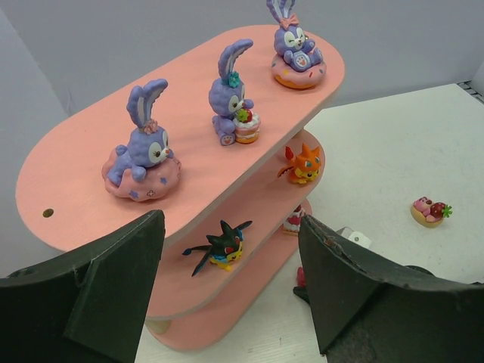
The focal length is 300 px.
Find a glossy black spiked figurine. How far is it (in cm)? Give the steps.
Location: (224, 249)
Edges: (192, 272), (251, 223)
Apparent size = √((251 - 192)² + (272 - 223)²) = 77 px
Real size ≈ 9.1 cm
Distance = focal length × real size / apparent size = 300 × 9.1 / 77 = 35.5 cm
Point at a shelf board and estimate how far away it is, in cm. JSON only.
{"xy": [266, 198], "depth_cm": 43.4}
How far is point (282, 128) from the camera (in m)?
0.292
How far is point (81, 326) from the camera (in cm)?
7.3
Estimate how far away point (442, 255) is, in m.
0.566
